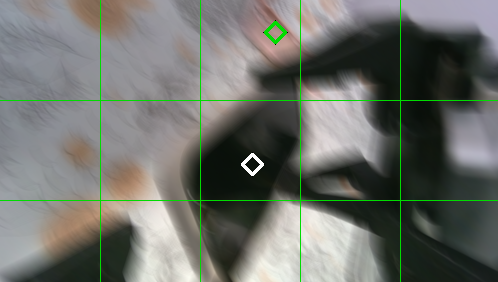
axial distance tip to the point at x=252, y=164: 5.6 cm.
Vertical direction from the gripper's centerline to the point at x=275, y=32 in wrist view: Up.
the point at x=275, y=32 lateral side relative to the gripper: Right.
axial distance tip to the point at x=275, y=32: 34.2 cm.
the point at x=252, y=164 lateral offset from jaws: Left: 0.1 cm.
